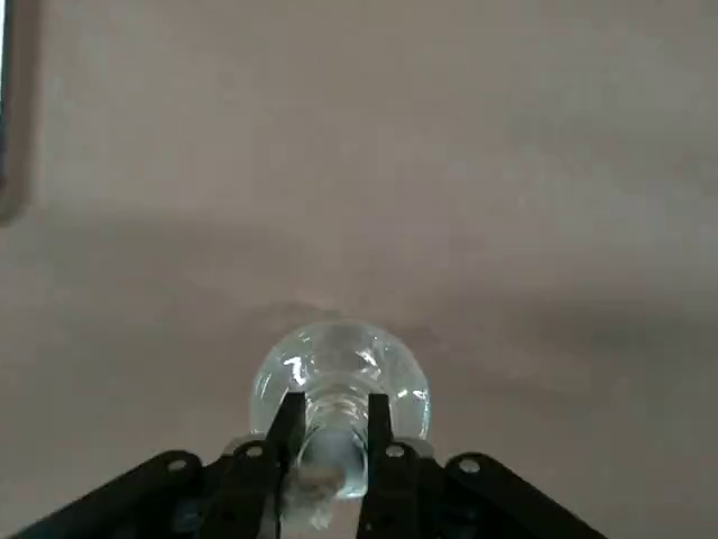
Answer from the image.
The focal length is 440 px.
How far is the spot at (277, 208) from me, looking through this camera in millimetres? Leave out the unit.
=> 234
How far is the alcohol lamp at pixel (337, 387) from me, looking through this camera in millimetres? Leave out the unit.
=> 181
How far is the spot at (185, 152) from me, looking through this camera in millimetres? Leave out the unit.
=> 227
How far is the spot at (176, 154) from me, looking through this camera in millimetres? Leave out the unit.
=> 227
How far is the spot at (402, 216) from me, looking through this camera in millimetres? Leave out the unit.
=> 239
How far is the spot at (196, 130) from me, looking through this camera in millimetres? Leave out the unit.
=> 225
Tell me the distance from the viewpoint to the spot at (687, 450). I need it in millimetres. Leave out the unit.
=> 271
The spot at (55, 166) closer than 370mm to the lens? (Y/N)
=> Y
